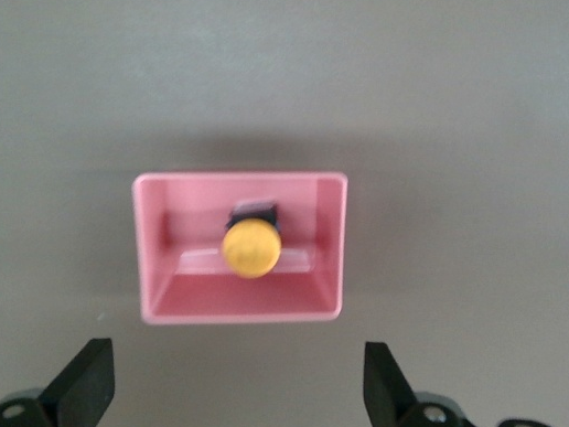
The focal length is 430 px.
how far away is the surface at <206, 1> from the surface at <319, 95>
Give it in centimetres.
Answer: 11.5cm
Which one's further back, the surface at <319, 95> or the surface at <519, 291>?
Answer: The surface at <519, 291>
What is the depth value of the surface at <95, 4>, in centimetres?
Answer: 31.5cm
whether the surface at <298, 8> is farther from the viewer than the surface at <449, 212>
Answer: No
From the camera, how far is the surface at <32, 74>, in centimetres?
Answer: 32.2cm
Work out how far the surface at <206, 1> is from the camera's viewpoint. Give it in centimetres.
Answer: 32.2cm
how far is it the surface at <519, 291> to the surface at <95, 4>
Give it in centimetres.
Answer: 44.7cm
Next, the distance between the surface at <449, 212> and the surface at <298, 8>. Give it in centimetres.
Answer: 21.8cm
